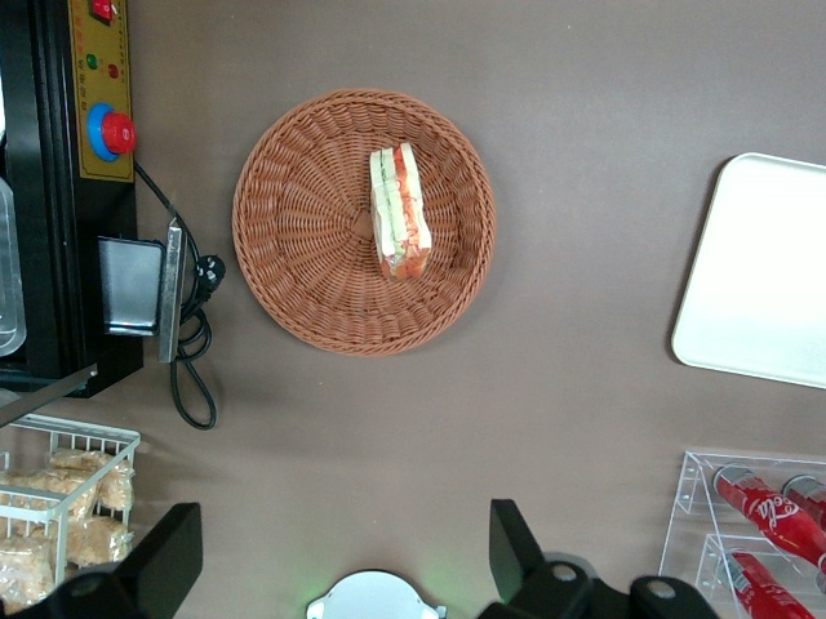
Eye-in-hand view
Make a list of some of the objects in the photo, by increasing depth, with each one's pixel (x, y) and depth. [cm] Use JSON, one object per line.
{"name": "black electric machine", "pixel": [67, 134], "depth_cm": 46.7}
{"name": "clear plastic bin", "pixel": [12, 319], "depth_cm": 50.0}
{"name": "packaged bread", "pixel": [402, 232], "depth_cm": 50.4}
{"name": "red soda bottle", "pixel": [763, 597], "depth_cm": 56.9}
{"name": "red soda bottle", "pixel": [780, 520], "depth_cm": 58.1}
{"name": "round wicker basket", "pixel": [301, 222], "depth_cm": 58.9}
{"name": "packaged bread", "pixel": [57, 481], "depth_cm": 59.3}
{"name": "white tray", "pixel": [754, 304], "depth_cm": 62.4}
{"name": "packaged bread", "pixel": [92, 540], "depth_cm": 62.8}
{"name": "packaged bread", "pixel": [115, 491], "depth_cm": 63.1}
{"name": "white wire basket", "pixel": [31, 437], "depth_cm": 66.0}
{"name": "clear plastic bin", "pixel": [704, 528], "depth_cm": 68.7}

